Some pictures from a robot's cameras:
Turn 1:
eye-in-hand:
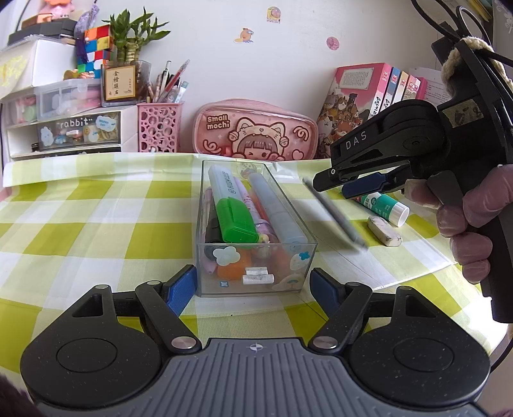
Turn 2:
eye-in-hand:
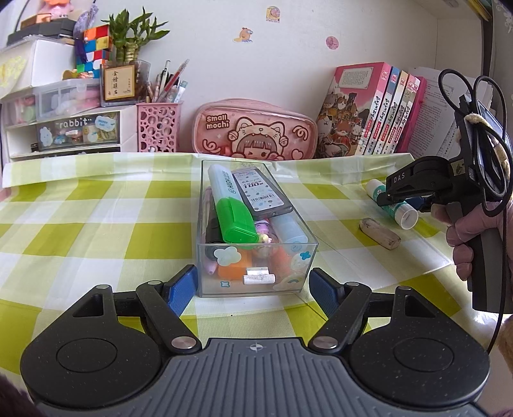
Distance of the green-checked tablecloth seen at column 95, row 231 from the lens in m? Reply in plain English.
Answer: About 0.190 metres from the camera.
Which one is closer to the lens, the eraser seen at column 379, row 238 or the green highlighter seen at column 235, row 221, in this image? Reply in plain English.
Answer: The green highlighter sits closer.
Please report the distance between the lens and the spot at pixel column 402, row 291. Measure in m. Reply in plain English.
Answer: It's about 0.083 metres away.
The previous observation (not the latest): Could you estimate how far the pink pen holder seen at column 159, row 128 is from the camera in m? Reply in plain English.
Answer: Estimated at 0.370 metres.
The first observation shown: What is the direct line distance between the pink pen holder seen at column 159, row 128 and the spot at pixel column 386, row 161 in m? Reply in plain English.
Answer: The distance is about 0.360 metres.
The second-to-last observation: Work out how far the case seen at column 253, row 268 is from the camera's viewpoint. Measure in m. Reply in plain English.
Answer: Around 0.142 metres.
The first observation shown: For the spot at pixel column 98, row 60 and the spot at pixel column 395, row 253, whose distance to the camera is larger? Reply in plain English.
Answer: The spot at pixel column 98, row 60, I'd say.
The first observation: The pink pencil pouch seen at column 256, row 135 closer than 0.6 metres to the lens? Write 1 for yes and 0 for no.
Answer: 1
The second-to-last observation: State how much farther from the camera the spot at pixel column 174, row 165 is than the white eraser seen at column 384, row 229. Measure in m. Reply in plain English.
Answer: 0.075 metres, approximately.
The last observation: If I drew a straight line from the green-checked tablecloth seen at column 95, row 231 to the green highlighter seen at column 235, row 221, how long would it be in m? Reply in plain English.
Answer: About 0.144 metres, straight-line.
